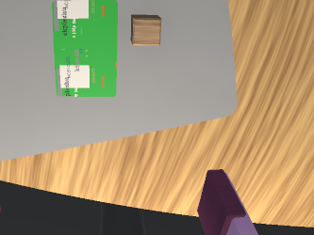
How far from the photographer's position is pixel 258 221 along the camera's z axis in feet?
1.252

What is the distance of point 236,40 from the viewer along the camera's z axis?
267 millimetres

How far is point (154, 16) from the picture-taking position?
237 millimetres

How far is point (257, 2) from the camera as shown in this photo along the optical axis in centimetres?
25.4

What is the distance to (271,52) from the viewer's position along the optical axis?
277 millimetres

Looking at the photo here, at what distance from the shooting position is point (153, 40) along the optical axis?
23.4 cm

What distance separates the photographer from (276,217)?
38.5cm

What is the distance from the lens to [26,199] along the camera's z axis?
2.395 ft

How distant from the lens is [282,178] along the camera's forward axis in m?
0.352
